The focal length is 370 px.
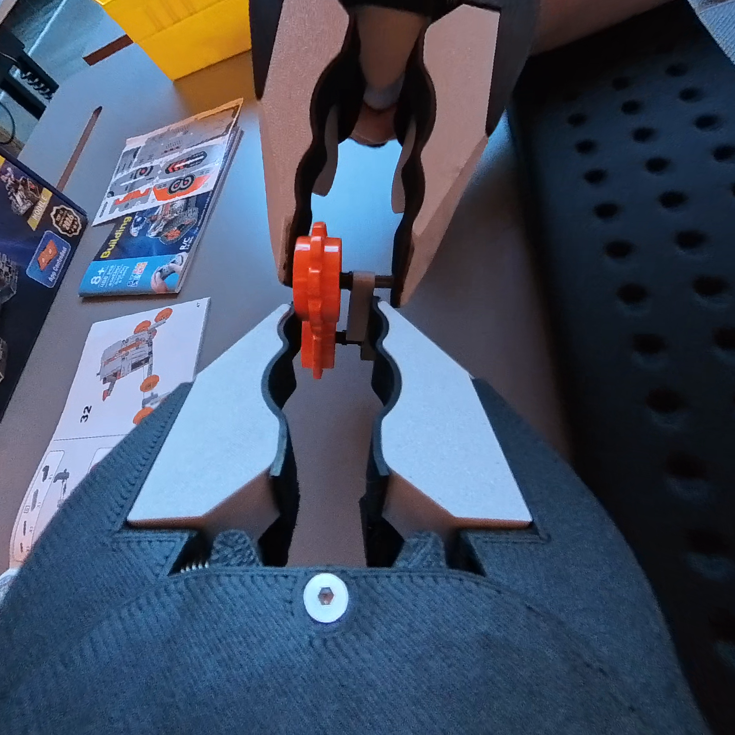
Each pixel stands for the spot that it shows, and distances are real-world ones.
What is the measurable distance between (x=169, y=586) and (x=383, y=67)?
0.183m

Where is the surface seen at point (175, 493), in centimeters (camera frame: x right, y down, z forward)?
(-3.5, 2.3, 6.7)

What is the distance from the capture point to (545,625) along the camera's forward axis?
0.172 feet

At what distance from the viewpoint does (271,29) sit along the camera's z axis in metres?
0.114

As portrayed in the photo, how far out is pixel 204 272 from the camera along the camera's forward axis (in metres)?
0.281

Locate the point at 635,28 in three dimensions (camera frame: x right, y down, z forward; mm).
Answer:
(148, -189, 206)

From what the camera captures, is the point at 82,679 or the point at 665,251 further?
the point at 665,251

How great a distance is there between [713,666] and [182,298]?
319 mm

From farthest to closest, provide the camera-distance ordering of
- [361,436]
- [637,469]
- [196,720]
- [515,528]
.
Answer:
[361,436] → [637,469] → [515,528] → [196,720]

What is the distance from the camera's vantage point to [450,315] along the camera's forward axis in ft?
0.670

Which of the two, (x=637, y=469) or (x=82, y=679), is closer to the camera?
(x=82, y=679)

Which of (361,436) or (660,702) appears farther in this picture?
(361,436)

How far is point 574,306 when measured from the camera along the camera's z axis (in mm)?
163

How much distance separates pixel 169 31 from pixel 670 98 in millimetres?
475

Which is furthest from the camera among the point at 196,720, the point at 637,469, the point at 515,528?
the point at 637,469

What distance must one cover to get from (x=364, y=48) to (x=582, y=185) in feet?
0.380

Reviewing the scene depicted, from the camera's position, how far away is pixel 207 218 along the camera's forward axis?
30.3 cm

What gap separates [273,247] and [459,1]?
0.349ft

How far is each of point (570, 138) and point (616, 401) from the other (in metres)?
0.135

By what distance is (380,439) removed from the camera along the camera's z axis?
0.262 feet

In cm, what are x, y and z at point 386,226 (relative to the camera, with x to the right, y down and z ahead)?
(1.1, -9.4, 24.0)

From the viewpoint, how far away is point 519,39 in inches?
4.74

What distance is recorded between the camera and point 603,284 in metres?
0.160
